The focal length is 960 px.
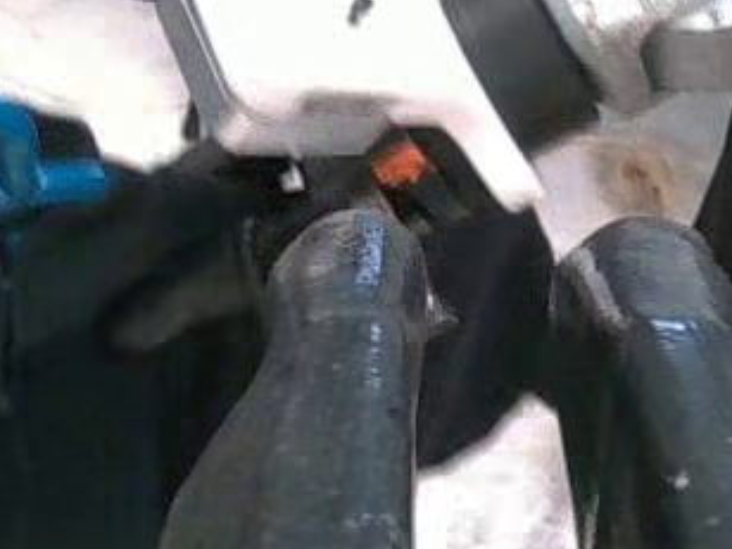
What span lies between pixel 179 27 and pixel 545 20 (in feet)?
0.255

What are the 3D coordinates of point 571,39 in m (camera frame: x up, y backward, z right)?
(0.051, -0.203, 0.045)

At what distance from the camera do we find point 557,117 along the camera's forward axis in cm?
21.5

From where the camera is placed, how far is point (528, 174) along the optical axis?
215 mm

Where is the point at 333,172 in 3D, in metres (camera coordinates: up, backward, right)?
(0.024, -0.219, -0.007)

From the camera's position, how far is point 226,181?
0.222m

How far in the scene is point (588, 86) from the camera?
21.3 centimetres

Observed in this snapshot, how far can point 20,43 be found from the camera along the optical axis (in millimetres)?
1246

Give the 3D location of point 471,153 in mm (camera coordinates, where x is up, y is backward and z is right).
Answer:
(27, -209, 24)

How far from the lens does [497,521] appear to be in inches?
36.59

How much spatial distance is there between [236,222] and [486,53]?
0.229 ft

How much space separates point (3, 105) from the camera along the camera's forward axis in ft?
0.523

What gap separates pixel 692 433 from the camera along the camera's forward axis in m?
0.064

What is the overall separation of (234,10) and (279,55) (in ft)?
0.039

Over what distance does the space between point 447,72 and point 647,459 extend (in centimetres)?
14.6

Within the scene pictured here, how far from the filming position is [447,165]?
0.213 meters
